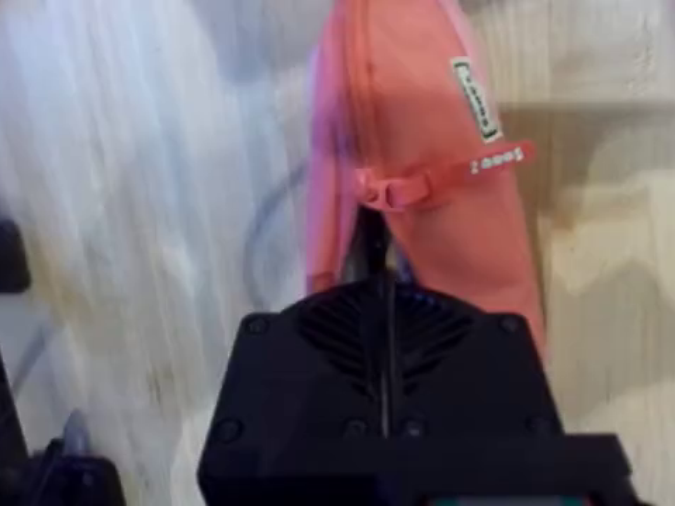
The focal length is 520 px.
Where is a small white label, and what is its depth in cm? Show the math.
Pixel: (488, 124)
Endpoints: (459, 58), (494, 139)
Size in pixels = √((494 - 459)² + (139 - 58)²) = 88 px
True size ≈ 3.6 cm
Distance from the camera = focal length × true size / size in pixels = 520 × 3.6 / 88 = 21.3 cm
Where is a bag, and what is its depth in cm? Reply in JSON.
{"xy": [416, 159], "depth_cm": 18.8}
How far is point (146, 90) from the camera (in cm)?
28.1
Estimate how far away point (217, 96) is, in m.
0.28
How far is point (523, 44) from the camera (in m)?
0.24
